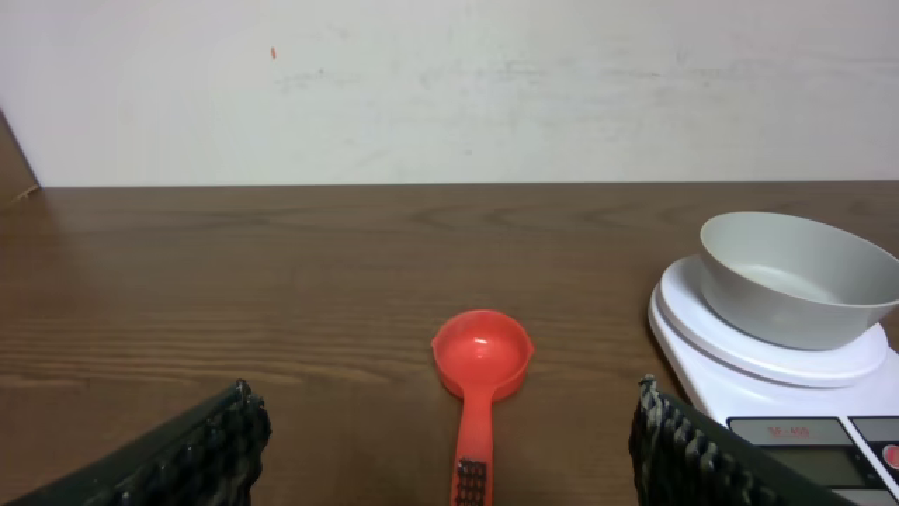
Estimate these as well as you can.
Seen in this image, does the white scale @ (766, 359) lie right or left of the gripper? Right
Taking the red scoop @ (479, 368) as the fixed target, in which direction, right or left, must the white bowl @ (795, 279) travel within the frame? Left
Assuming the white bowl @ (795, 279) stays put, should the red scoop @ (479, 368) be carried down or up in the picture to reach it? Up
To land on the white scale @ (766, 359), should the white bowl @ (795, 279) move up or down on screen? Down
